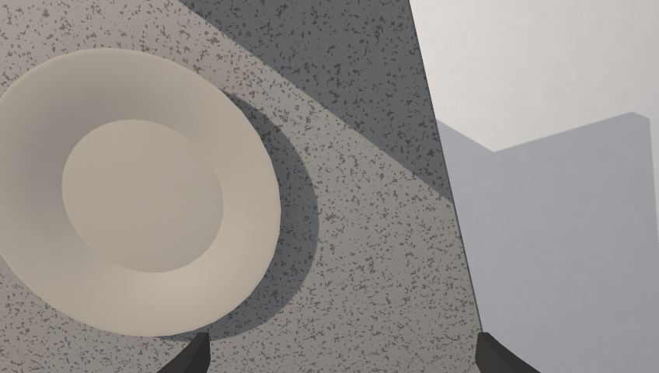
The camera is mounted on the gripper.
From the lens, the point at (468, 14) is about one thousand fifty-two millimetres away.
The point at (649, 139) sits one thousand one hundred fifty millimetres from the camera.
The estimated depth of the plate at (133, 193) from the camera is two hundred forty-three millimetres.
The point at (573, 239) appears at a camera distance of one thousand two hundred thirty-seven millimetres.
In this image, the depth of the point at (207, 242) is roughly two hundred fifty-two millimetres.
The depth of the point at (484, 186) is one thousand one hundred eighty-six millimetres.
